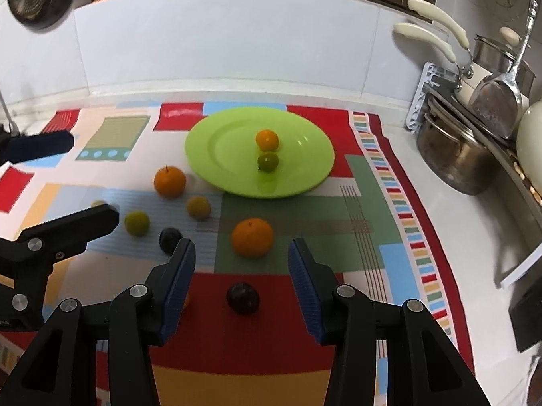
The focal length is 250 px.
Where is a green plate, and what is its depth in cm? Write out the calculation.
Position in the image: (221, 147)
Opposite edges: (185, 149), (333, 155)
Size in the image = sqrt((333 - 185)**2 + (155 - 149)**2) = 148 px
Actual size ~ 21.3 cm
Distance = focal length * actual size / size in the image = 250 * 21.3 / 148 = 36.0 cm
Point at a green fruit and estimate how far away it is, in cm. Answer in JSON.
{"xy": [136, 221], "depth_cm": 24.5}
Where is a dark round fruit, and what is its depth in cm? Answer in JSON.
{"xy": [243, 298], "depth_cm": 18.5}
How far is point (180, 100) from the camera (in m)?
0.451
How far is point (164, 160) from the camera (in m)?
0.352
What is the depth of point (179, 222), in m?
0.272
